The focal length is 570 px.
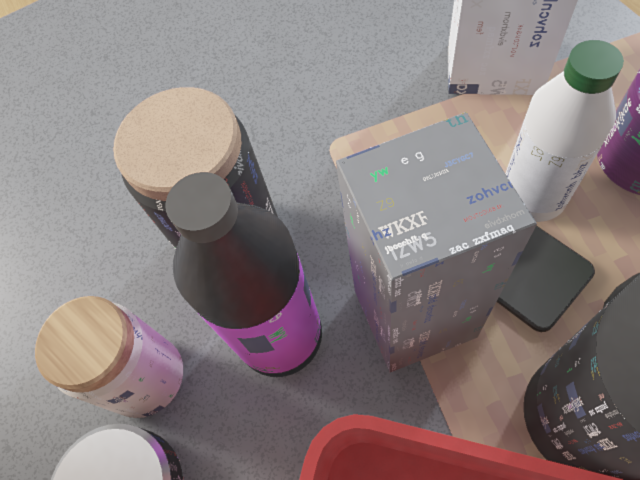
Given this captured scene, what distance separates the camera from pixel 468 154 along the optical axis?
274 mm

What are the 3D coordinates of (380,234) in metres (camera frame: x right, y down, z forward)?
(0.028, -0.003, 0.261)

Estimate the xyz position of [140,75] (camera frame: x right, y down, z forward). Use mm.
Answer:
(-183, -168, 576)

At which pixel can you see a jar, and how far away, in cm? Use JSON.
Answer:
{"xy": [108, 358], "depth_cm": 33.7}

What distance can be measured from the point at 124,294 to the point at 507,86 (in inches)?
14.96

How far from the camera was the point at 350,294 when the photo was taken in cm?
45.1

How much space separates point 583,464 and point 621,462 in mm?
49

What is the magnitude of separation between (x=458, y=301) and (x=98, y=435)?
0.26 meters

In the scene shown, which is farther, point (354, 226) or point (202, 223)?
point (354, 226)

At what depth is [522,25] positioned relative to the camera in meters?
0.44

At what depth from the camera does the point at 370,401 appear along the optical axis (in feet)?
1.36

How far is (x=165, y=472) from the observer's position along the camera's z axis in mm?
375

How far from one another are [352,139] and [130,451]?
31.2 centimetres

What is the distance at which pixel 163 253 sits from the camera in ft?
1.59

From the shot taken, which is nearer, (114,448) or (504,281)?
(504,281)

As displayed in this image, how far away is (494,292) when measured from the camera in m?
0.33

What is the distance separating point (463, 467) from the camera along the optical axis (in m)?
0.38

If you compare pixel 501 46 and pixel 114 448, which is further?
pixel 501 46

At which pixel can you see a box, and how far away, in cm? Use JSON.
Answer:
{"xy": [430, 237], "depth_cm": 25.7}
